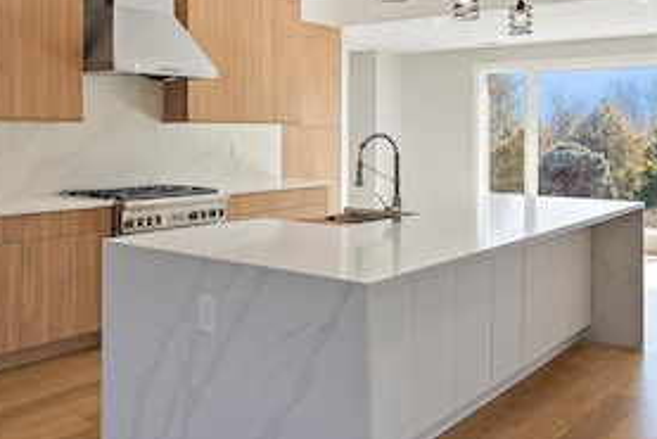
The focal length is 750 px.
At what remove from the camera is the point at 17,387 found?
380 cm

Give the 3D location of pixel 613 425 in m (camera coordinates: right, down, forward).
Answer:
(1.22, 0.87, 3.48)

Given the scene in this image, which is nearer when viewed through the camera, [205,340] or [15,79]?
[205,340]

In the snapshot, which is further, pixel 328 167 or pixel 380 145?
pixel 380 145

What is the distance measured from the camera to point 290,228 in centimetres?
315

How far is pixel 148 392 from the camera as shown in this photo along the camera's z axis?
2.78 metres

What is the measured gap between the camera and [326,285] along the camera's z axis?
88.4 inches

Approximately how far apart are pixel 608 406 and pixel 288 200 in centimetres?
285

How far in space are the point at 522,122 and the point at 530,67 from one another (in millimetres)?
666

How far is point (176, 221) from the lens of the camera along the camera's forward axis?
4699 mm

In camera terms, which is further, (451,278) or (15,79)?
(15,79)

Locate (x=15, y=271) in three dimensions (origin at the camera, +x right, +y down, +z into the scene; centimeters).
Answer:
(-166, 27, 396)

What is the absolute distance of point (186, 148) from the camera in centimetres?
574

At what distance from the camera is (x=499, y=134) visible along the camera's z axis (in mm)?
9310

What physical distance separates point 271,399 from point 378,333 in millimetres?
457

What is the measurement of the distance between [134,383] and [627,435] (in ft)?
6.76

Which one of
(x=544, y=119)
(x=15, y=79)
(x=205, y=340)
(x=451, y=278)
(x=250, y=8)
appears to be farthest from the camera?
(x=544, y=119)

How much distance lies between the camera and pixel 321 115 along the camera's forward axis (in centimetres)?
741

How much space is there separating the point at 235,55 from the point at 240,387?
3.65 m

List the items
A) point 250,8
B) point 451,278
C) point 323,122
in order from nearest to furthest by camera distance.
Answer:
point 451,278 → point 250,8 → point 323,122

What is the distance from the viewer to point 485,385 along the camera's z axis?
11.4ft

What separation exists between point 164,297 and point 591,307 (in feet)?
9.90

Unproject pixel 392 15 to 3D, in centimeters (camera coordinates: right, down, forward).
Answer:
(58, -185, 658)
